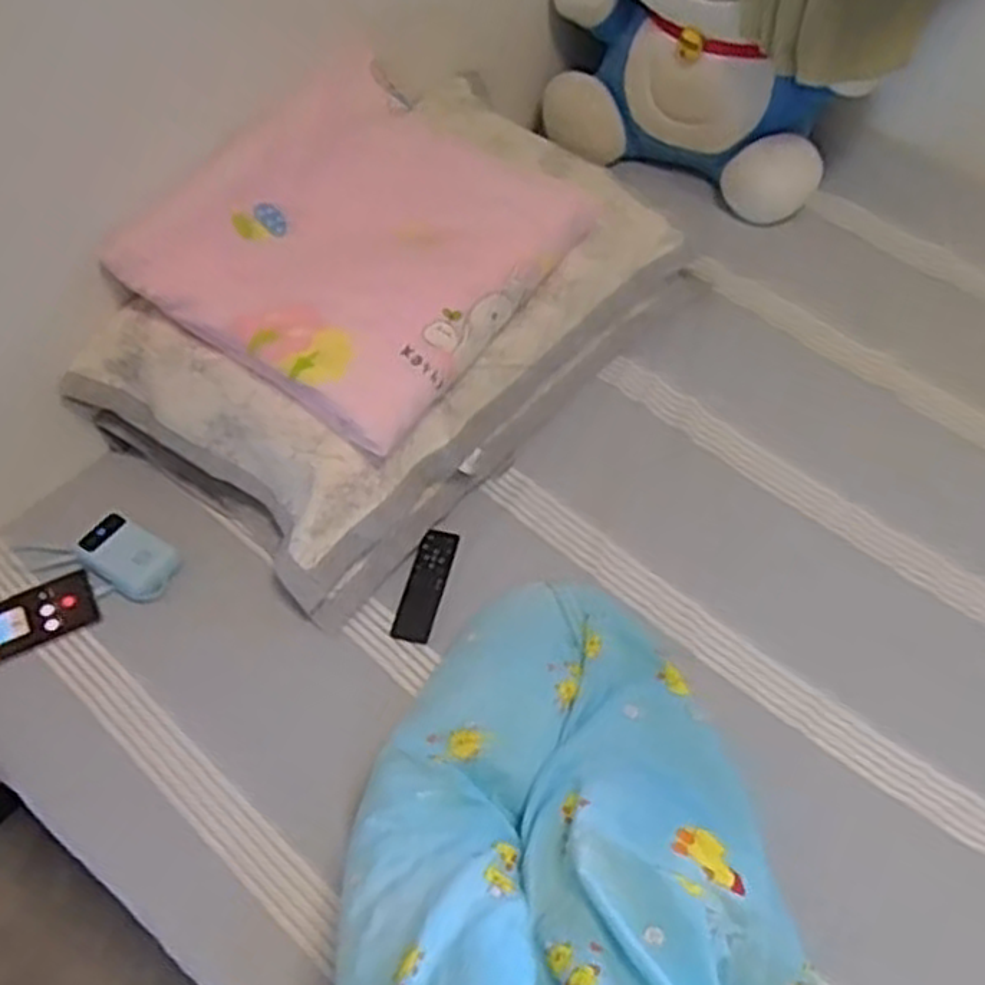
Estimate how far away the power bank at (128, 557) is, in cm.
109.5
